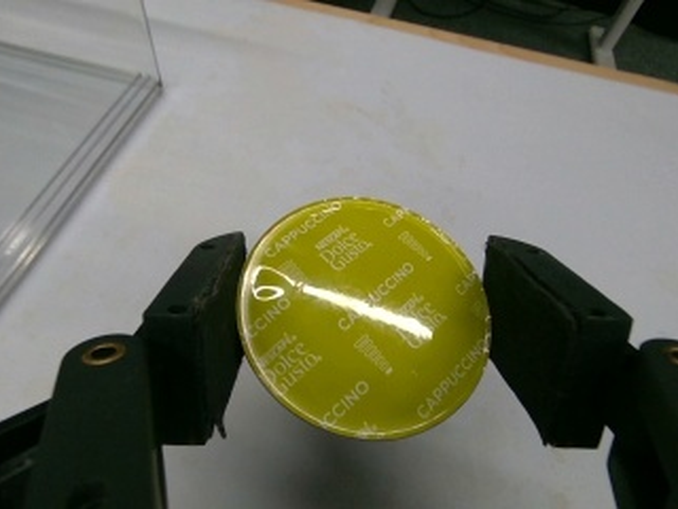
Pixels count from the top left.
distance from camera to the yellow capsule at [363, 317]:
3.4 inches.
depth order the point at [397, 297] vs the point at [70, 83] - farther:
The point at [70, 83].
